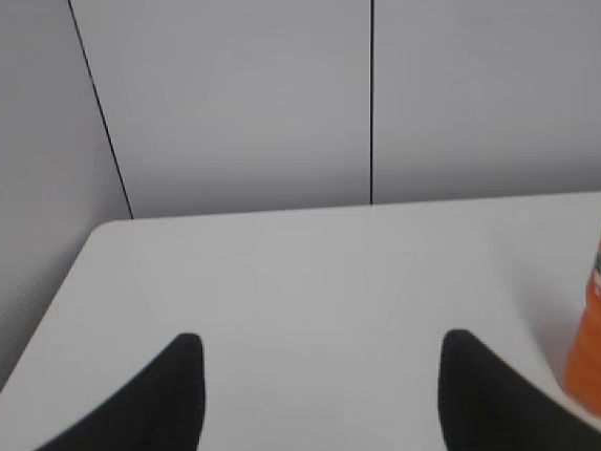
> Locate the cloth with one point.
I can't tell, because I don't see any cloth.
> Where in the image do you see the white counter, and how far from the camera (in centimeters)?
<288, 288>, 60.9cm
> When you look at this picture and think about how far things are from the camera, which would you say is nearer, the surface at <449, 154> or the surface at <172, 294>?
the surface at <172, 294>
